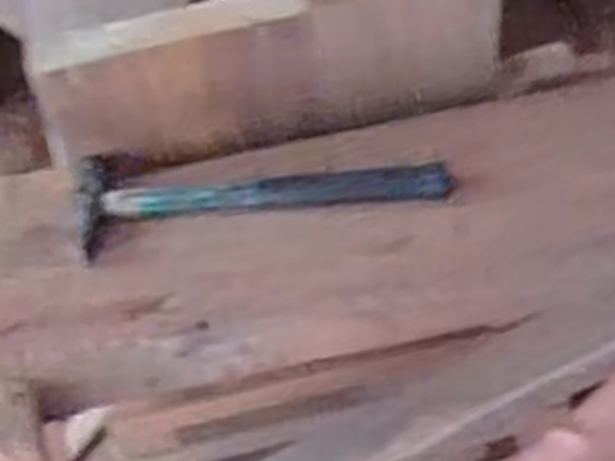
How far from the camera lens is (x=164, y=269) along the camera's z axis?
766 millimetres

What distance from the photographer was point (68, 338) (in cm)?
75.0

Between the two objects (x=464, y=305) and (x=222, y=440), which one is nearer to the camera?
(x=464, y=305)

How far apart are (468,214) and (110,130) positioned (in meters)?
0.250

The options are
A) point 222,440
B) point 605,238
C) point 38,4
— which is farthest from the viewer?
point 38,4

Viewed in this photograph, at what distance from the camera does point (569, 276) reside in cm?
77.2

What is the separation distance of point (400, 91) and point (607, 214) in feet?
0.550

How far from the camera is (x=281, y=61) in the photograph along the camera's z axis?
0.787 m

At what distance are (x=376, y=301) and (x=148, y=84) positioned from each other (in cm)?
20.9

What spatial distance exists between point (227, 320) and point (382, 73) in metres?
0.205

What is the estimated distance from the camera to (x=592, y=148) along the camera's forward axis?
2.602 feet

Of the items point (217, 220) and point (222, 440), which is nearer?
point (217, 220)

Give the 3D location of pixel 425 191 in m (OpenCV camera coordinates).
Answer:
(0.079, -0.026, 0.782)

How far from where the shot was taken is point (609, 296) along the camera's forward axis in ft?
2.622

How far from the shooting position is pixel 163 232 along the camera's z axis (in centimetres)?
78.7

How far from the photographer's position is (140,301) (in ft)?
2.482

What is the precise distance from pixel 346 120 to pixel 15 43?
0.894 metres

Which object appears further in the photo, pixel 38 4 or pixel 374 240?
pixel 38 4

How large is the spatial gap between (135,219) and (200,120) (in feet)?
0.271

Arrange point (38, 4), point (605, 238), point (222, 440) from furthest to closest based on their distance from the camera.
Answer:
point (38, 4)
point (222, 440)
point (605, 238)

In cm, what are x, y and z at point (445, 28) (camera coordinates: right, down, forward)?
(9.3, -13.6, 79.2)

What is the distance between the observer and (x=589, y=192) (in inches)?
30.50

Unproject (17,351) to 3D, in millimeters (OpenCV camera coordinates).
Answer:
(-187, 78, 745)
